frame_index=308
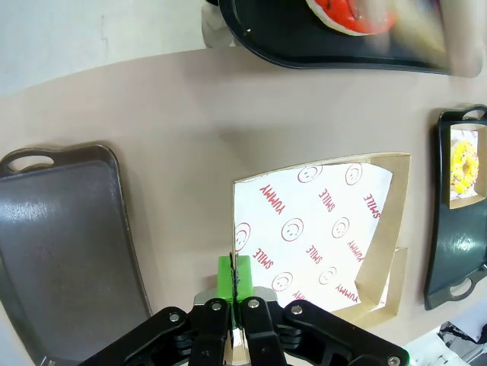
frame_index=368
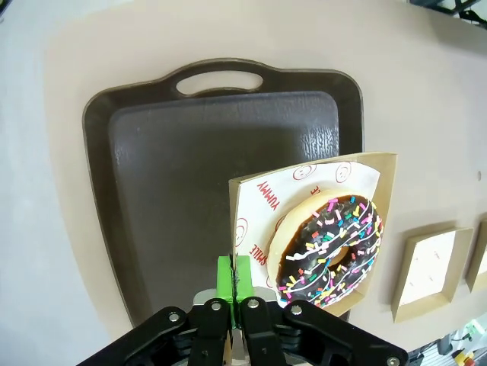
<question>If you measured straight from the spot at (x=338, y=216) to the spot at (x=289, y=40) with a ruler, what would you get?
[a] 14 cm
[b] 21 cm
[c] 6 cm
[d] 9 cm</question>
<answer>[b]</answer>
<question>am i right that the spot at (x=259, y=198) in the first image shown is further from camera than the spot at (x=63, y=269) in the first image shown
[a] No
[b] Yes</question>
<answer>[a]</answer>
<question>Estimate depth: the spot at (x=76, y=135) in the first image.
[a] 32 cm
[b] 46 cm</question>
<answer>[a]</answer>
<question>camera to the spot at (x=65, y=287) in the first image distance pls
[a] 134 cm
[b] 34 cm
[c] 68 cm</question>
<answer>[b]</answer>
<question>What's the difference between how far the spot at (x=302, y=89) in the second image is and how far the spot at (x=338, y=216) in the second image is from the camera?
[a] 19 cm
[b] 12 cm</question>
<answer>[b]</answer>
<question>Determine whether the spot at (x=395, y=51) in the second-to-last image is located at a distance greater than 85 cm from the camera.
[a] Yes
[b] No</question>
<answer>[b]</answer>
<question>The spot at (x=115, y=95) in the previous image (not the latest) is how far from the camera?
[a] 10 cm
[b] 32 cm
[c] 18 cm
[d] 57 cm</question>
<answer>[b]</answer>
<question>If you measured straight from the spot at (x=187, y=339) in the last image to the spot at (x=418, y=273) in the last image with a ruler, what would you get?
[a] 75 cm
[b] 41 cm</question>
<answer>[b]</answer>
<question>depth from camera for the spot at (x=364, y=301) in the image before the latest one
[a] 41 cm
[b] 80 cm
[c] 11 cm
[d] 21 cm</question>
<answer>[d]</answer>
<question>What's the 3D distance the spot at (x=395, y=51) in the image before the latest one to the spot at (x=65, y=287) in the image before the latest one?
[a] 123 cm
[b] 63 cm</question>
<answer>[b]</answer>
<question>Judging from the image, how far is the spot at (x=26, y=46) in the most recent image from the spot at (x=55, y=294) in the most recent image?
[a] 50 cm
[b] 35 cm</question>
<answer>[b]</answer>
